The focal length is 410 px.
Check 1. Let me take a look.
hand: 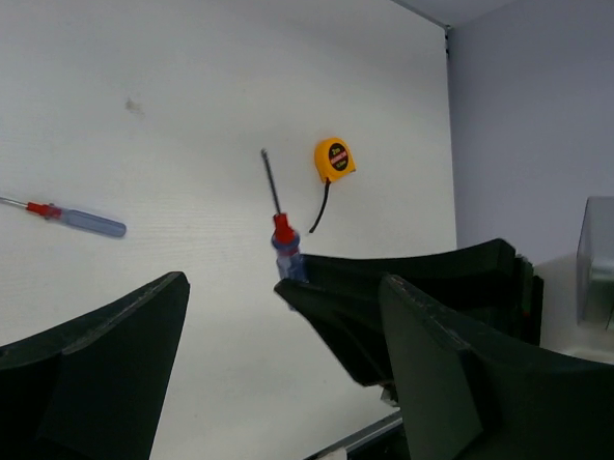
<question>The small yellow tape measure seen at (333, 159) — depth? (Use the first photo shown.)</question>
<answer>Around 55.9 cm</answer>
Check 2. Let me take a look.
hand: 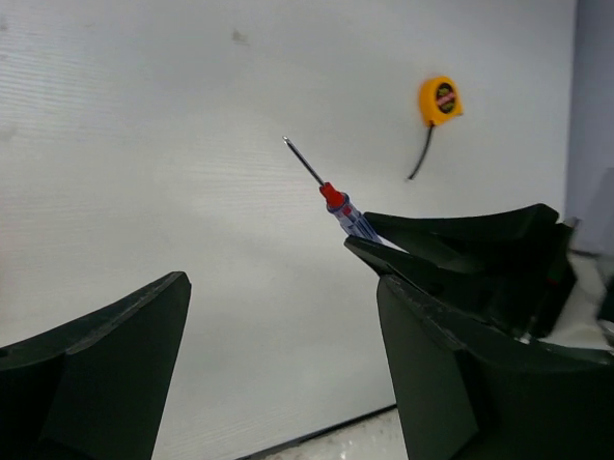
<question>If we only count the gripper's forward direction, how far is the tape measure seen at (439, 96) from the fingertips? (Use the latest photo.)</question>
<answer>Around 37.7 cm</answer>
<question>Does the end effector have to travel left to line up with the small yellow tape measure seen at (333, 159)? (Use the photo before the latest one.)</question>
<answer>No</answer>
